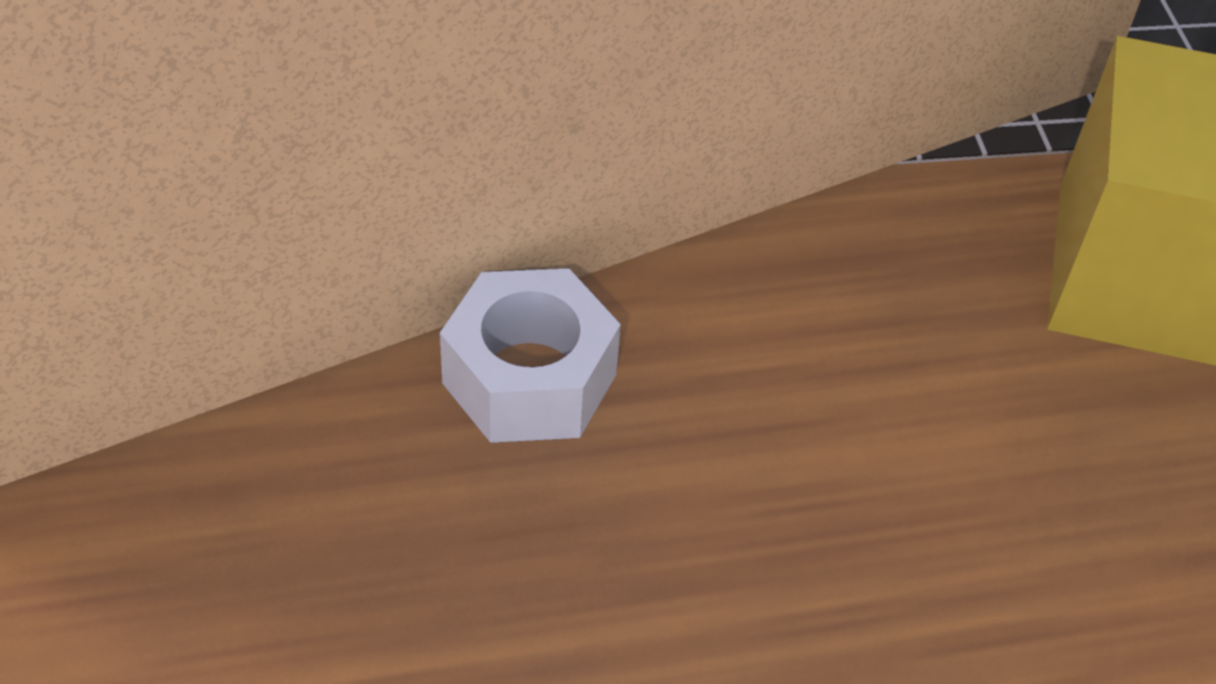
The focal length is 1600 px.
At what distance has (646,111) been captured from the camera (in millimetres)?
328

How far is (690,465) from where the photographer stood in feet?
1.078

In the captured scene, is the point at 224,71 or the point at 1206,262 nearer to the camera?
the point at 224,71

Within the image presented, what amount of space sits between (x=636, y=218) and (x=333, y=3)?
4.04 inches

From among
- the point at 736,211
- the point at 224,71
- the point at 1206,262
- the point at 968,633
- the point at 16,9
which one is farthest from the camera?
the point at 736,211

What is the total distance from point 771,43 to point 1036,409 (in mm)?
96

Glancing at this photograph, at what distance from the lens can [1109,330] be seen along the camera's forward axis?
35.2cm

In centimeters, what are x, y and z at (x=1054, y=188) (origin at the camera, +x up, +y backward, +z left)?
(3.7, -38.6, -10.8)

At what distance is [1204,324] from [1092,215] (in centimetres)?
3.8

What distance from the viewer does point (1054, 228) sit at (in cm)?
37.7

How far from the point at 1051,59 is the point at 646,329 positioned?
123mm

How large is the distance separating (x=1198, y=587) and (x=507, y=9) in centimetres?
17.5

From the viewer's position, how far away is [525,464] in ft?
1.072

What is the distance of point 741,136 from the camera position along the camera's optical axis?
1.146 ft

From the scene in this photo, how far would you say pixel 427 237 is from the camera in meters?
0.324

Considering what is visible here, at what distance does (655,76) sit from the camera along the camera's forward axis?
32.2 cm

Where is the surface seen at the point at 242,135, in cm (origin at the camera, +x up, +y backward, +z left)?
(3.6, -28.1, 6.4)

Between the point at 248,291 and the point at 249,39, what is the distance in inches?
2.37

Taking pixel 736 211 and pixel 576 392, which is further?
pixel 736 211

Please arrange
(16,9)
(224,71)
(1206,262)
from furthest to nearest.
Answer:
(1206,262), (224,71), (16,9)

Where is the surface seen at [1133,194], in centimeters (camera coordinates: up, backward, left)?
(3.0, -32.2, -10.6)

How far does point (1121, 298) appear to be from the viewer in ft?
1.130
